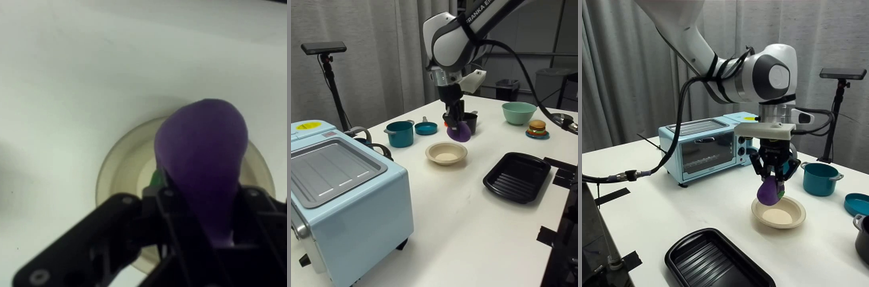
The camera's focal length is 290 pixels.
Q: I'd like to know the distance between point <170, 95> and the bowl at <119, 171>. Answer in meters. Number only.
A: 0.092
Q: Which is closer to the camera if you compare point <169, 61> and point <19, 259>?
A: point <169, 61>
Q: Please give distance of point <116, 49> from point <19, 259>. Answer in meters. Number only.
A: 0.253
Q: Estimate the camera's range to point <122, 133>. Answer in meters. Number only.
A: 0.295
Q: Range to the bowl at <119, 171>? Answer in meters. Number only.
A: 0.298
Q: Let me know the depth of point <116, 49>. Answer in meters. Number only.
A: 0.282
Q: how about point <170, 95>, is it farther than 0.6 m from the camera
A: No.
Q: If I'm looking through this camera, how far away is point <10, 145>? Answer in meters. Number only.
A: 0.307
